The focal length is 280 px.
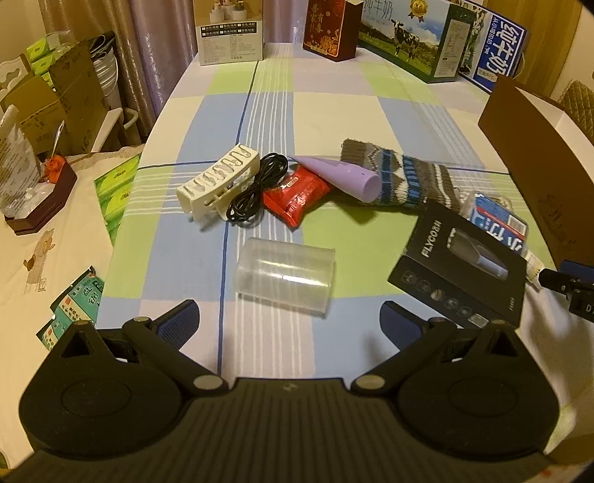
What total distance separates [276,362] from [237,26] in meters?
0.544

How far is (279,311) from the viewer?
0.704 feet

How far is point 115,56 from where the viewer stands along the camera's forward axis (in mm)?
979

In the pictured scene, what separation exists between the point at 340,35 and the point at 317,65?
0.084 metres

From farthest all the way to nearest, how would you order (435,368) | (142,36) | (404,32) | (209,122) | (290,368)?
(142,36), (404,32), (209,122), (290,368), (435,368)

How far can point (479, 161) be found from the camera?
341 mm

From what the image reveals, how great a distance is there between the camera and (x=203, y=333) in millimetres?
201

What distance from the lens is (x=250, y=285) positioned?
209 millimetres

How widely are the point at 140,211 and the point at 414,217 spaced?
0.967 feet

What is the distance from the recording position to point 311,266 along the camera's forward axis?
206mm

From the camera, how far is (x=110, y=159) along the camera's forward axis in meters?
0.698

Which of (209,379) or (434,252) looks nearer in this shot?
(209,379)

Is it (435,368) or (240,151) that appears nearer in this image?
(435,368)

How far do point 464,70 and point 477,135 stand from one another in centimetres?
32.1

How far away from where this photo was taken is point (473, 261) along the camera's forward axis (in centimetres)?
19.3

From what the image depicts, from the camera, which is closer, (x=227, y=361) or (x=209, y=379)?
(x=209, y=379)

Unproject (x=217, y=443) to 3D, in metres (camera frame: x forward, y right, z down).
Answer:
(0.041, -0.014, 0.040)

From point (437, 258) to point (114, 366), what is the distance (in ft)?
0.703

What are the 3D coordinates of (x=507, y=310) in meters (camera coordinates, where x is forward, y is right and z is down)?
(0.167, 0.175, 0.060)

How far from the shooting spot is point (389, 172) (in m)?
0.283

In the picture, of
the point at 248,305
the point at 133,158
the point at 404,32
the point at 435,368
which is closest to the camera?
the point at 435,368

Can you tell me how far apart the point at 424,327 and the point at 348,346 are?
12.1 cm

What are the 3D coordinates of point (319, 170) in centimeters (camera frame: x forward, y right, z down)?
(26.4, 2.8, -6.4)
